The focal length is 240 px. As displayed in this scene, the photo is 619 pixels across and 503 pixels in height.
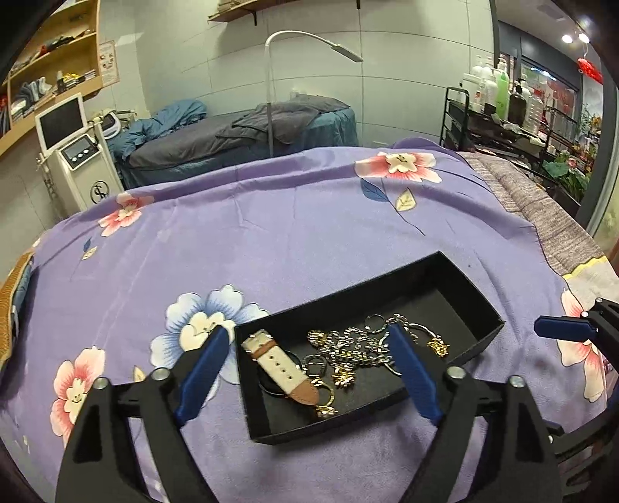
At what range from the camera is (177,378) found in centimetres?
6.5

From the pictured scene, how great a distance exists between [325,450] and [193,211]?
1.376ft

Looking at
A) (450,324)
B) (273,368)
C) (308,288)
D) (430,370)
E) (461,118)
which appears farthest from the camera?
(461,118)

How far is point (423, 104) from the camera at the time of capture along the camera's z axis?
961mm

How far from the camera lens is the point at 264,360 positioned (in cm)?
13.7

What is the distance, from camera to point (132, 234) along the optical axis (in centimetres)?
37.2

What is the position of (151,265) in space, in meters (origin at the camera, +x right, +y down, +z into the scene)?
(-0.241, 0.005, 0.306)

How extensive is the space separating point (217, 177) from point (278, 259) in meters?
0.266

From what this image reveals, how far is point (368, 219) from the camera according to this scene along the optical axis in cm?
31.0

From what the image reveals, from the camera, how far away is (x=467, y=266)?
0.219m

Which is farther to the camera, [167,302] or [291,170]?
[291,170]

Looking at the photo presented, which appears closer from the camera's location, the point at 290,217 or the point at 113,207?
the point at 290,217

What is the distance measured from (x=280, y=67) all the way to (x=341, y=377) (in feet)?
5.363

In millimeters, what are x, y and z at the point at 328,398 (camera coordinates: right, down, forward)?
(15, 106, 163)

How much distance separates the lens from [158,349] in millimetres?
206

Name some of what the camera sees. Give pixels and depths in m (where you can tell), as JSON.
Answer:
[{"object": "black tray", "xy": [348, 300], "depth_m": 0.194}, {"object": "purple flowered bedspread", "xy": [271, 240], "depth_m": 0.312}, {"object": "white machine", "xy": [77, 162]}, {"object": "tangled silver chain", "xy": [360, 344]}]

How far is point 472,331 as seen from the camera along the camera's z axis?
0.171 meters

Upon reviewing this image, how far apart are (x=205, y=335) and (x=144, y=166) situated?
1453mm
